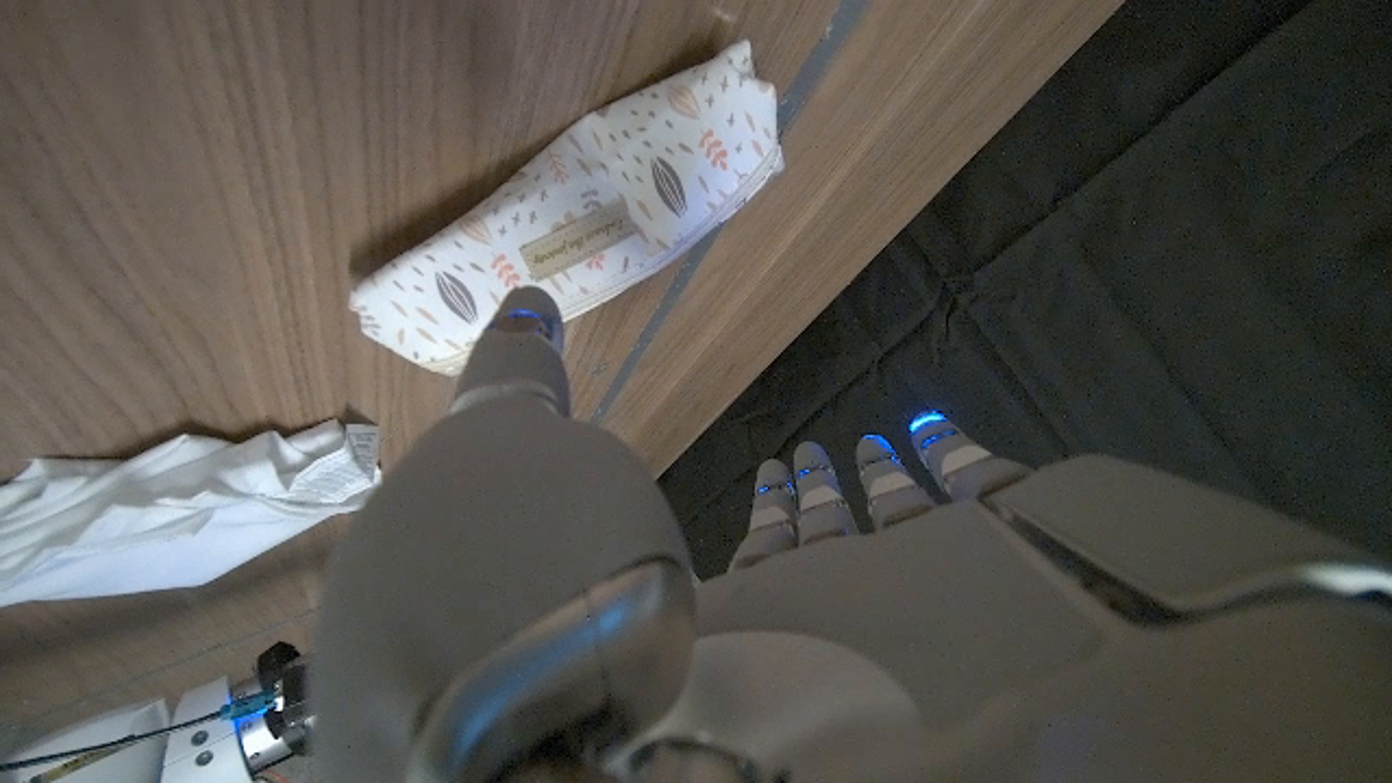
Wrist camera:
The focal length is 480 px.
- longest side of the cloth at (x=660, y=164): 7.4 inches.
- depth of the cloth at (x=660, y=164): 7.9 inches.
